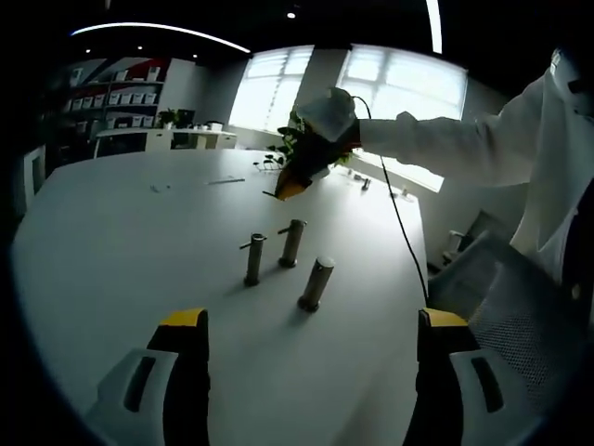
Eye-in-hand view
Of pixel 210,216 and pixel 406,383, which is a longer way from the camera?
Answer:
Pixel 210,216.
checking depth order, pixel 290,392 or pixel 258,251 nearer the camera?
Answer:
Pixel 290,392.
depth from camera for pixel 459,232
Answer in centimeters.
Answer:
190.3 centimeters.
